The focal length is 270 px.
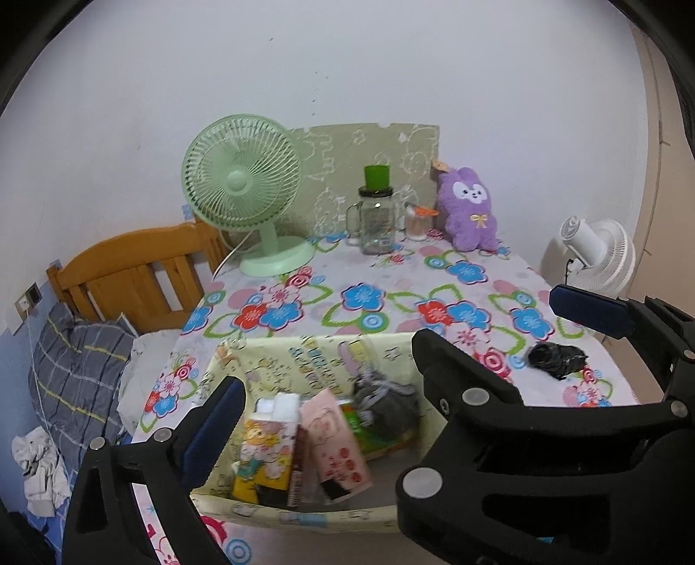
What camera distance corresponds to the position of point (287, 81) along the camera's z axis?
437 mm

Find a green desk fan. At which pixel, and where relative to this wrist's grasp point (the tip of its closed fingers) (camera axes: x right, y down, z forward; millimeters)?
[248, 187], offset (-164, -222, 248)

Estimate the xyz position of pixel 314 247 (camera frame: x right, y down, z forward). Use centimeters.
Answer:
(-8.3, -13.1, 60.6)

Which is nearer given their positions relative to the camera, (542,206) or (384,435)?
(384,435)

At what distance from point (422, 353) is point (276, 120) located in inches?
24.70

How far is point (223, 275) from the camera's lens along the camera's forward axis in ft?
1.795

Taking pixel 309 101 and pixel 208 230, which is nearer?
pixel 309 101

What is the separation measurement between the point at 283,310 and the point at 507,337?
0.352 m

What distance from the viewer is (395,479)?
0.663 feet

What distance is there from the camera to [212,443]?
76 mm

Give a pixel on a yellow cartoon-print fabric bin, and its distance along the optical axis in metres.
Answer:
(304, 348), 0.230 metres

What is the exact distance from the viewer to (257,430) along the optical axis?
7.41 inches

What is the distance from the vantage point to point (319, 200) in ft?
2.047

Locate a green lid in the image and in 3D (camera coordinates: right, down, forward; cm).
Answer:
(376, 177), at (5.2, -24.7, 47.9)

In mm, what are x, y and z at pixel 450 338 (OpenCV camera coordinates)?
(138, 48, 349)

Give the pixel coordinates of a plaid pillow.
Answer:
[74,370]

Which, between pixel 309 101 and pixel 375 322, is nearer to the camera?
pixel 375 322

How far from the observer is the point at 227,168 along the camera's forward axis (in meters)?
0.351

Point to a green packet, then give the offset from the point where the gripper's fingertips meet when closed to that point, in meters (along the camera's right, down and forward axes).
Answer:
[357, 426], offset (0.006, 0.065, 0.073)

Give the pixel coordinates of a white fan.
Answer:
(602, 257)

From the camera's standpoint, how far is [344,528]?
109 millimetres

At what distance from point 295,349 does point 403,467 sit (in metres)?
0.149

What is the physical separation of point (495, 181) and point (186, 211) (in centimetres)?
84.4
